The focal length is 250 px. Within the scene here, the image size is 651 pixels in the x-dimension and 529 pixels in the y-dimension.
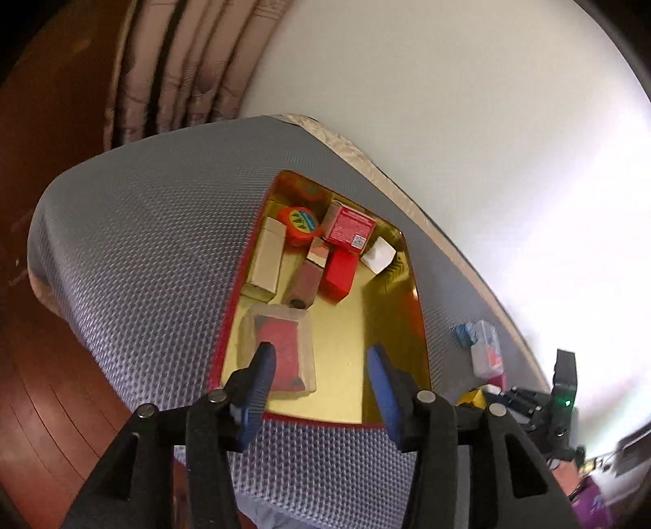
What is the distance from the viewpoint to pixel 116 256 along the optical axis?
0.552 feet

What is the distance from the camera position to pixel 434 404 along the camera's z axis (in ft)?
0.226

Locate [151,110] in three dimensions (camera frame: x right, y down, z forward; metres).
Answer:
(-0.450, -0.442, 0.431)

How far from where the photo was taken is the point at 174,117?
0.504 metres

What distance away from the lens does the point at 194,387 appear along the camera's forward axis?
6.21 inches

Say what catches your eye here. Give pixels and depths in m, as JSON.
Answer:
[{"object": "red card", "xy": [283, 351], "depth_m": 0.193}]

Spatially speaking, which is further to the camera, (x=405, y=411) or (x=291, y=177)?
(x=291, y=177)

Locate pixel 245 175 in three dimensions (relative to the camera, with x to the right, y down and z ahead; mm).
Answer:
(-100, -136, 299)

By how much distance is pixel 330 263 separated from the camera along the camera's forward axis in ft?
0.877

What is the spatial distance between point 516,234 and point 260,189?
1.805 ft

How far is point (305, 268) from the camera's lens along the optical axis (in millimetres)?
240

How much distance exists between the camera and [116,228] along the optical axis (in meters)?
0.179

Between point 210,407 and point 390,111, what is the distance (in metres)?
0.604

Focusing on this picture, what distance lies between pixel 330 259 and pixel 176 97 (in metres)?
0.633

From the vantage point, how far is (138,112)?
1.275ft

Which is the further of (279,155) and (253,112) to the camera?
(253,112)

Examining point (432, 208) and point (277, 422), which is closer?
point (277, 422)

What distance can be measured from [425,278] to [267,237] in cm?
26.1
